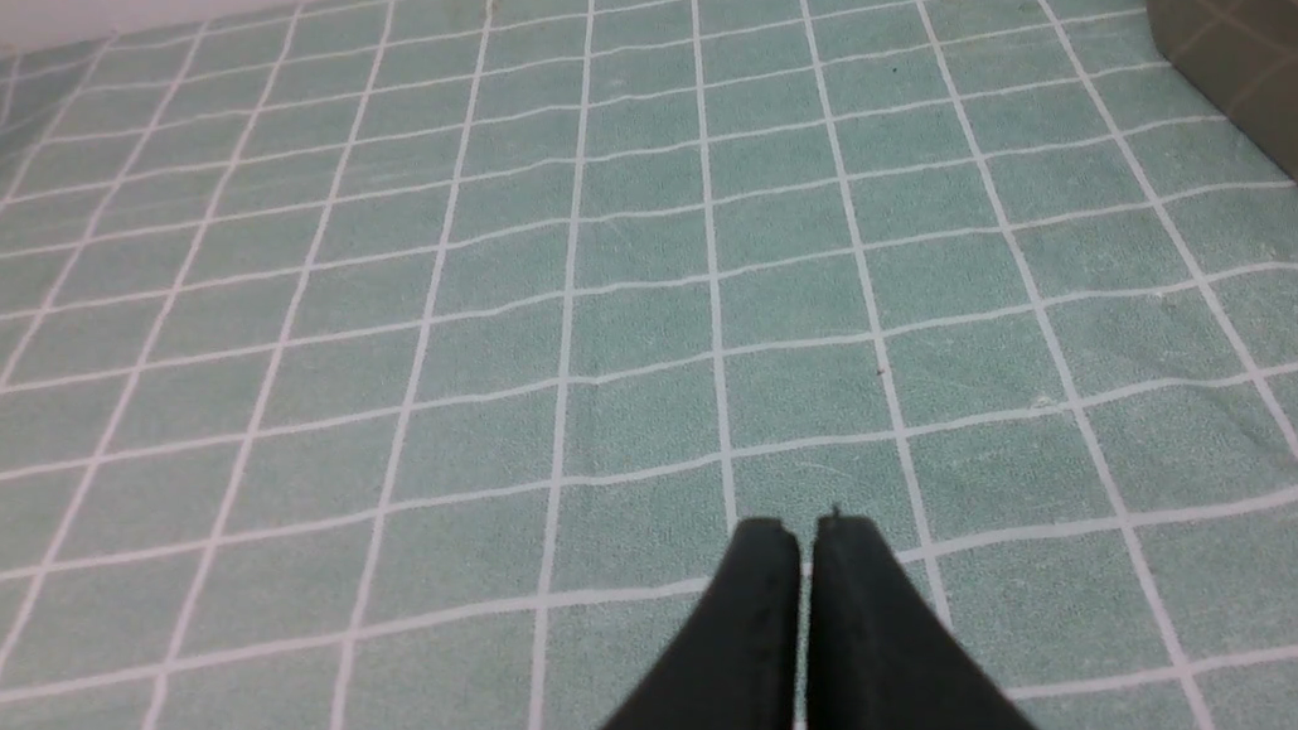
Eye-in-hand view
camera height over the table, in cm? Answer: approximately 23.3 cm
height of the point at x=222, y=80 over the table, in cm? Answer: approximately 0.0 cm
